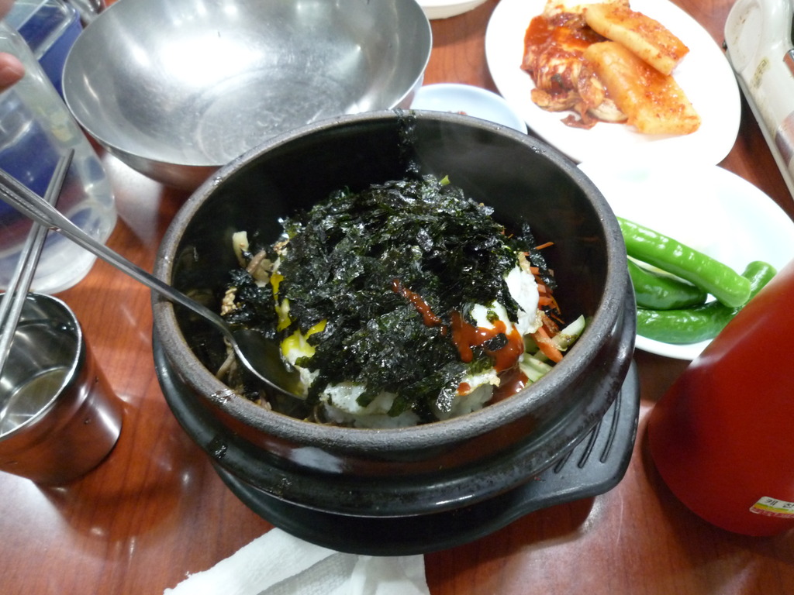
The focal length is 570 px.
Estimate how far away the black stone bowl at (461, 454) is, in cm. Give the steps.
Endpoints: (153, 331), (635, 331)
Real size: about 20.4 cm
Apparent size = 635 - 153 = 482 px
Distance = focal length * real size / apparent size = 570 * 20.4 / 482 = 24.1 cm
